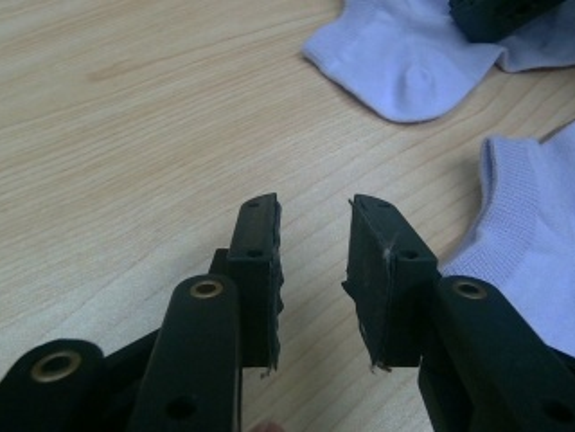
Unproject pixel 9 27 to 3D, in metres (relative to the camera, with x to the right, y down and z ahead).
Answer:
(-0.137, -0.092, 0.187)

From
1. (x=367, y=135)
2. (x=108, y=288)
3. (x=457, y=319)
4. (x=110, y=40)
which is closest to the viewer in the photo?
(x=457, y=319)

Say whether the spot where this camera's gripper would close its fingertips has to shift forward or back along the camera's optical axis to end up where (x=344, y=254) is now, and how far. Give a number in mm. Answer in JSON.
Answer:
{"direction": "forward", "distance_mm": 25}

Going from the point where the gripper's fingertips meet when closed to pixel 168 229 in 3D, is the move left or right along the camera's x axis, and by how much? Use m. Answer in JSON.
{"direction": "left", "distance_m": 0.050}

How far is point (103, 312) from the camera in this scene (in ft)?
0.411

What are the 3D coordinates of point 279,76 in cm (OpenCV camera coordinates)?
(-0.4, -6.4, 18.0)

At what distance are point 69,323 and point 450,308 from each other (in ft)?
0.376

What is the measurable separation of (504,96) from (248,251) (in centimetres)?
16.0

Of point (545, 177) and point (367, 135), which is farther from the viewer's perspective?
point (367, 135)

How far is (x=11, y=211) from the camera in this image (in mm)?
141

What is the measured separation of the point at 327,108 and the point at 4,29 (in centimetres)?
16.3

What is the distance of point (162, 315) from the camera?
4.95 inches

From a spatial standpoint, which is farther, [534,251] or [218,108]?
[218,108]

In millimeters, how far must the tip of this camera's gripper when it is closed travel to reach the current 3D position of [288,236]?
28

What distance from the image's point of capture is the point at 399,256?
2.93 inches

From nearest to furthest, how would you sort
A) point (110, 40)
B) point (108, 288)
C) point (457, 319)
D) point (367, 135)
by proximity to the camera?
point (457, 319)
point (108, 288)
point (367, 135)
point (110, 40)

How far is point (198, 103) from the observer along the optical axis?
0.169 meters

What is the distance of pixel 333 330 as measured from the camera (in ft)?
0.415

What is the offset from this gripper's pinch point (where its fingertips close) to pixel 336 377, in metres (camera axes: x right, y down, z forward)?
(0.008, 0.042, 0.006)

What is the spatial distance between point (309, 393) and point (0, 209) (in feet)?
0.419

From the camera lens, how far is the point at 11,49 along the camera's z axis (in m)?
0.181

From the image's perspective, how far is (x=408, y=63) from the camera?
179 millimetres

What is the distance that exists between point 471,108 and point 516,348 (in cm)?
14.4

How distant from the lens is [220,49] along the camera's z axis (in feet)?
0.612

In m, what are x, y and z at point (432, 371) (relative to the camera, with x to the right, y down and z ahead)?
(0.026, 0.028, 0.072)

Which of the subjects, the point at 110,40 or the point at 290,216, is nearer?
the point at 290,216
